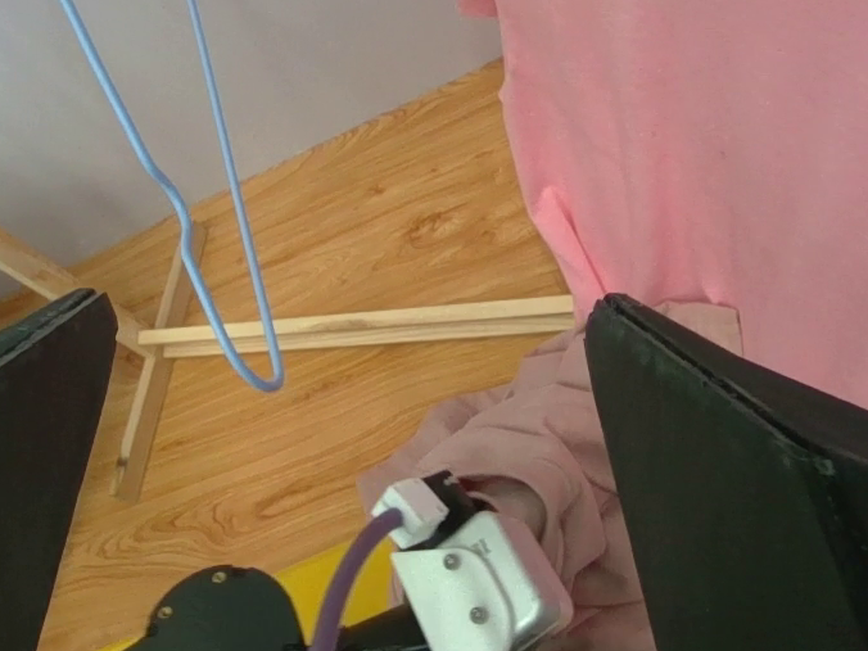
remaining stroke from fingertips to the t-shirt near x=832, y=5 = 15.5 centimeters
the t-shirt L-R distance from jaws = 16.9 centimeters right
